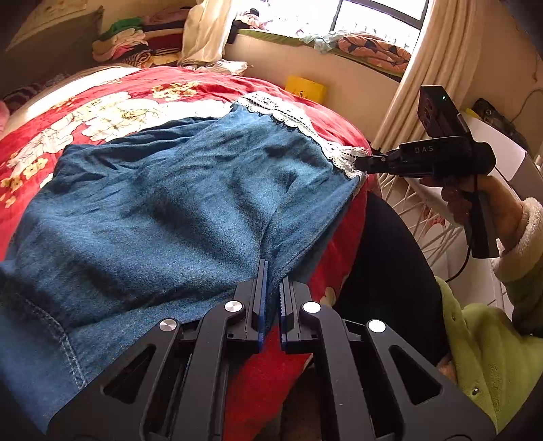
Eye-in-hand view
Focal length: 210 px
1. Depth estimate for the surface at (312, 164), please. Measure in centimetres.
About 21.4 centimetres.
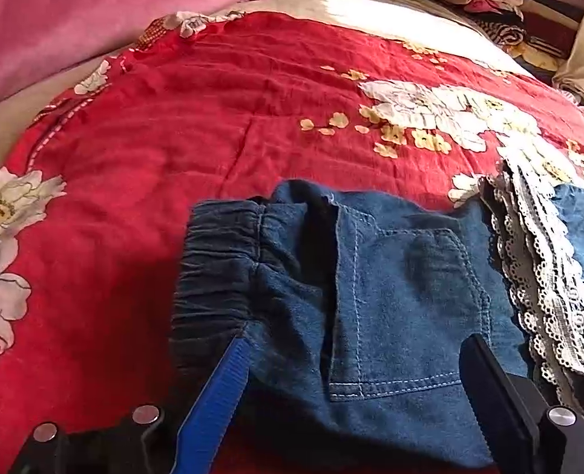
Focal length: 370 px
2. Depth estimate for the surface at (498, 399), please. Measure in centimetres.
About 7.4 centimetres.
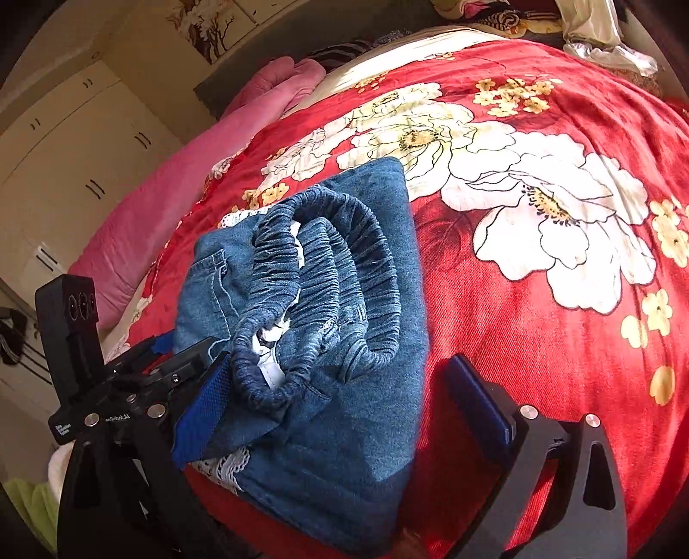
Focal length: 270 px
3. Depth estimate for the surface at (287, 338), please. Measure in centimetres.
About 12.0 centimetres.
